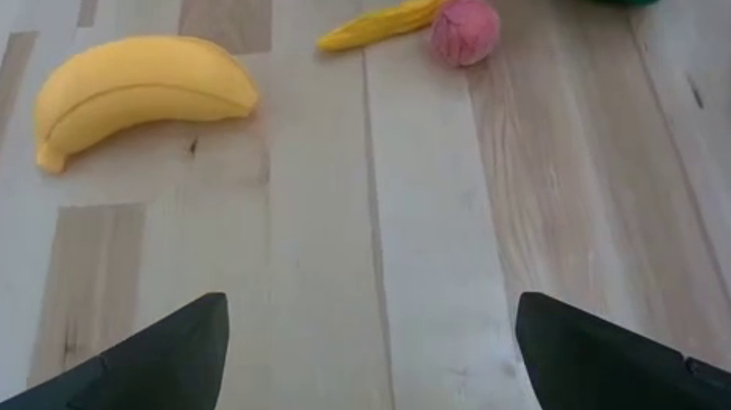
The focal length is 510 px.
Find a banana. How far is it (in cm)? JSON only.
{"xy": [136, 81], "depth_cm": 19.8}
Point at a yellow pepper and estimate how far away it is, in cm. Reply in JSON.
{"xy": [403, 19], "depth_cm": 22.7}
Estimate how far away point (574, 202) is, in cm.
19.7
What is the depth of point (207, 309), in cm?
9.5
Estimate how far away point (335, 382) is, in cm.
17.8
